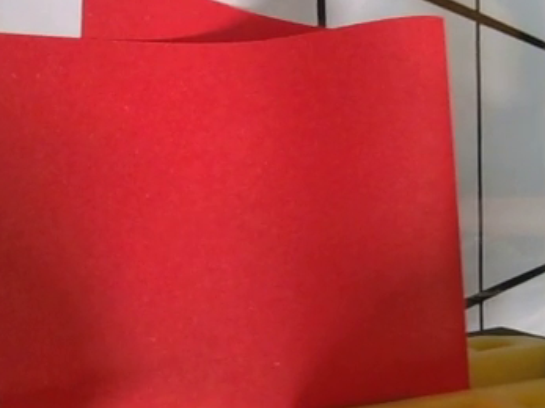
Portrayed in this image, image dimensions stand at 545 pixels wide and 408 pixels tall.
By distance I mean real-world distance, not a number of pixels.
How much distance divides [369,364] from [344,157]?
0.136 feet

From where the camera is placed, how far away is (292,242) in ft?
0.395

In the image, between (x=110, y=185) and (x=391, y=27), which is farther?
(x=391, y=27)

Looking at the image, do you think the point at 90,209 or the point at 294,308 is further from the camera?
the point at 294,308

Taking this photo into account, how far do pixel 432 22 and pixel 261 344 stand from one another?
73mm

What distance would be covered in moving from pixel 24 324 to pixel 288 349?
0.052m

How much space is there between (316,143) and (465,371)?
57mm

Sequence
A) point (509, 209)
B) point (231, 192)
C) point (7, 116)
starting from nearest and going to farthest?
point (7, 116)
point (231, 192)
point (509, 209)

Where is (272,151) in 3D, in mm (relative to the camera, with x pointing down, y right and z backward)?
(-10, 0, -119)

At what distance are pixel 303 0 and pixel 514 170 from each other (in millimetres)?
150

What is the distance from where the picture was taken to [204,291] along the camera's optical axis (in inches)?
4.44

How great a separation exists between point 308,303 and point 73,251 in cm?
4.8

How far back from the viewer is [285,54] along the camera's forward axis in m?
0.121

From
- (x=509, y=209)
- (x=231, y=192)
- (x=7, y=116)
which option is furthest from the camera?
(x=509, y=209)

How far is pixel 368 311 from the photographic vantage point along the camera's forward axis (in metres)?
0.125

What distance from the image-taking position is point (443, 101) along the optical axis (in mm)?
129

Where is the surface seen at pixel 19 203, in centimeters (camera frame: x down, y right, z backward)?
(0.0, -3.7, -8.8)

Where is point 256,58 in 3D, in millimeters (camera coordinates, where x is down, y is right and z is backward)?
(-28, -3, -120)

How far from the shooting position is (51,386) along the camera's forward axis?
0.302ft

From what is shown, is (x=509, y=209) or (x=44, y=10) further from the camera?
(x=509, y=209)

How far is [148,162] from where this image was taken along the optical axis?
0.105 meters

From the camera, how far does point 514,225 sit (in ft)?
0.859

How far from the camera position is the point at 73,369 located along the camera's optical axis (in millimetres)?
95
